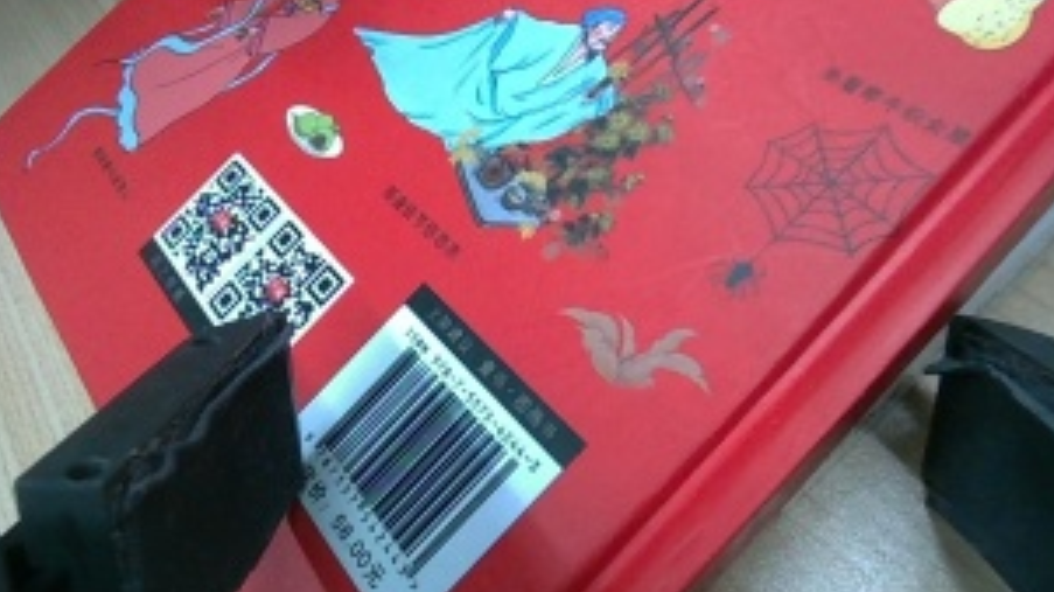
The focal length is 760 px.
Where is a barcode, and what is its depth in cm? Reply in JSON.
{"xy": [421, 457], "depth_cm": 9.0}
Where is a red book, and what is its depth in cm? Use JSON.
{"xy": [614, 145], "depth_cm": 10.0}
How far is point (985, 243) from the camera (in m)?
0.080
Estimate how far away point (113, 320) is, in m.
0.123
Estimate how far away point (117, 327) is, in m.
0.122
